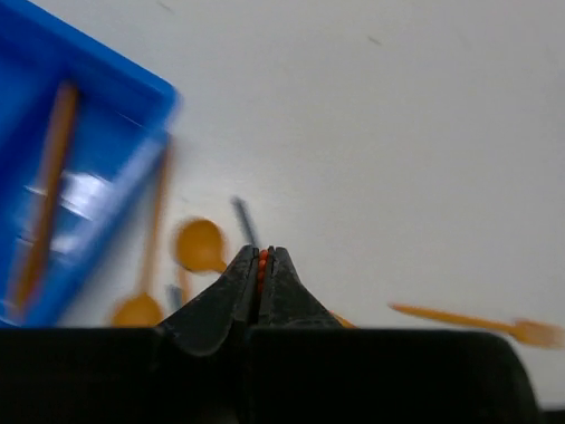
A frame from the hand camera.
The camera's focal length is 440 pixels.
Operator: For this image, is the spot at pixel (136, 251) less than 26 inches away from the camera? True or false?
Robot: true
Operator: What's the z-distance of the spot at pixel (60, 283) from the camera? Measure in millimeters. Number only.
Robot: 255
